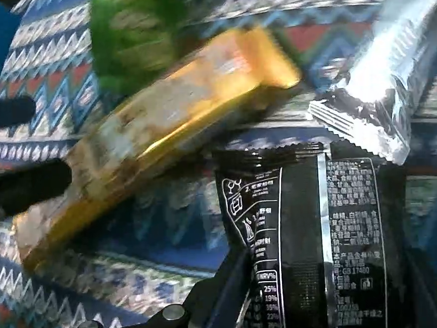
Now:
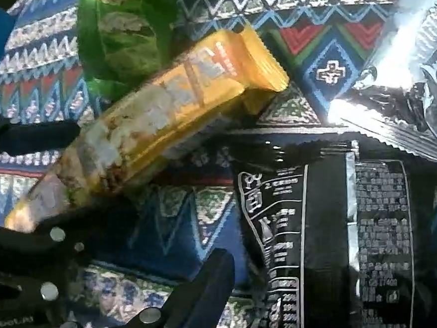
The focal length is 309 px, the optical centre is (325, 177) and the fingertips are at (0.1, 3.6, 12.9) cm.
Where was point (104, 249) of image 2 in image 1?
[114, 241]
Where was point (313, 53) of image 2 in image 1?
[319, 51]
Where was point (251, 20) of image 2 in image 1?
[258, 19]
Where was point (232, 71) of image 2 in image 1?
[245, 67]
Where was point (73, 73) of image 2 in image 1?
[82, 70]
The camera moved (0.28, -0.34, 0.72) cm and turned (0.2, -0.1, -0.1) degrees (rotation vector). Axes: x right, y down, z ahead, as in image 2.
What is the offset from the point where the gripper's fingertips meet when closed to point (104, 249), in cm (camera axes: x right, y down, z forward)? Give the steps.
Same point in image 1: (114, 241)
Lens distortion: too large to triangulate
Depth ≈ 13.1 cm
Right of the camera ≈ -11.9 cm
Down from the camera ≈ 3.9 cm
From the fingertips = (right, down, depth) − fingertips = (-11.9, 3.9, 13.1) − (0.1, 3.6, 12.9) = (-12.0, 0.3, 0.2) cm
Would closing now pinch that exact spot? no
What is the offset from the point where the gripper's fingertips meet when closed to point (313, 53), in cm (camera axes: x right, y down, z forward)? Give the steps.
Same point in image 1: (319, 51)
Lens distortion: small
Corrected for the turn = (319, 51) rotated by (-0.2, 0.1, 0.1) degrees = (320, 52)
Parallax in x = 320 − 313 = 7 px, too small to triangulate
Depth ≈ 13.7 cm
Right of the camera ≈ -0.6 cm
Down from the camera ≈ -5.9 cm
From the fingertips = (right, down, depth) − fingertips = (-0.6, -5.9, 13.7) − (0.1, 3.6, 12.9) = (-0.7, -9.5, 0.8) cm
Would closing now pinch that exact spot? no
